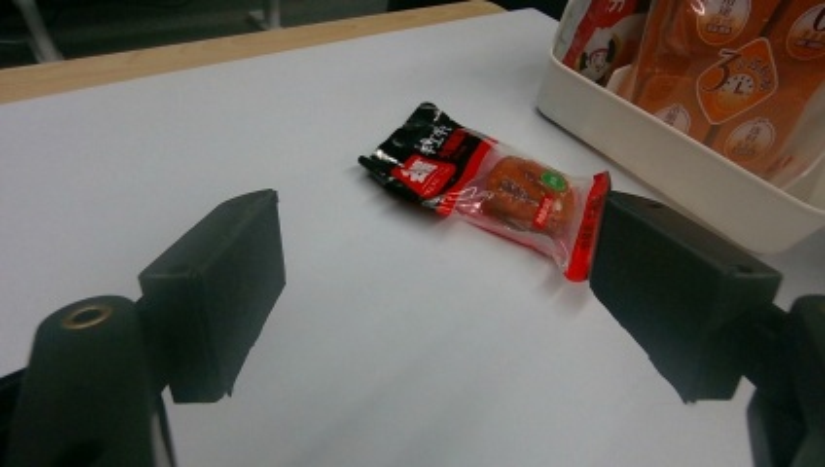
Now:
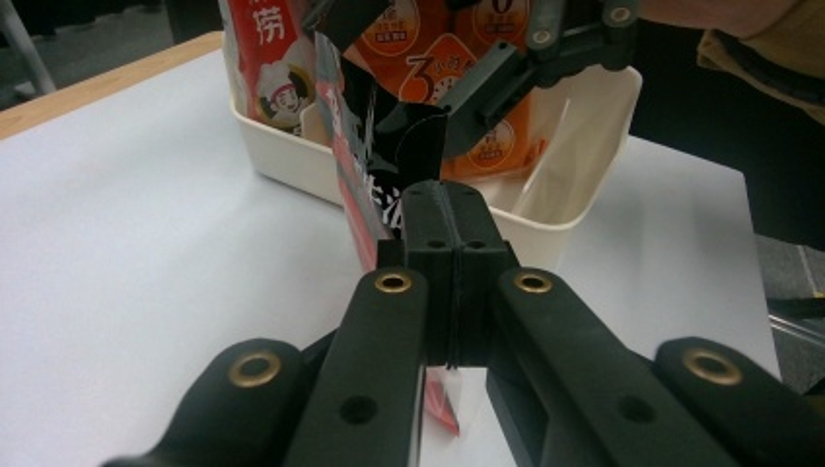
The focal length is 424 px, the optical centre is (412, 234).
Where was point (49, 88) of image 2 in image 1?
[275, 21]
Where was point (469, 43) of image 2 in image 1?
[775, 51]
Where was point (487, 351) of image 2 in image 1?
on the gripper
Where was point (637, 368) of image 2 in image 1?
on the gripper
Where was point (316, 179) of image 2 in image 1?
[595, 127]
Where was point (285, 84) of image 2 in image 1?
[602, 47]
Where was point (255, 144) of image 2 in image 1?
[554, 87]
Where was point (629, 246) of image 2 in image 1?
out of view
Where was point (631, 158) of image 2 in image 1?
out of view
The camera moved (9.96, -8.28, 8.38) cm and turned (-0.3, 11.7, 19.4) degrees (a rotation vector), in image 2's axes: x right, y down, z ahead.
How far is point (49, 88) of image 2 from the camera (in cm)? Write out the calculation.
Same point in image 1: (275, 21)
Lens distortion: small
With the camera's turn undone = (275, 21) rotated by (0.3, -11.7, -19.4) degrees = (98, 74)
Shift in x = 98 − 49 = 49 px
Pixels from centre = 98 − 412 = -314 px
Depth = (focal length × move right − pixels from centre × move ahead) ÷ shift = (424 × 9.96 − (-314) × 8.38) ÷ 49 = (4223.04 − (-2631.32)) ÷ 49 = 6854.36 ÷ 49 = 139.9 cm
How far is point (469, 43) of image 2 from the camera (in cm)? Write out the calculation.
Same point in image 1: (775, 51)
Lens distortion: small
With the camera's turn undone = (775, 51) rotated by (0.3, -11.7, -19.4) degrees = (580, -14)
Shift in x = 580 − 469 = 111 px
Pixels from centre = 580 − 412 = 168 px
Depth = (focal length × move right − pixels from centre × move ahead) ÷ shift = (424 × 9.96 − 168 × 8.38) ÷ 111 = (4223.04 − 1407.84) ÷ 111 = 2815.2 ÷ 111 = 25.4 cm
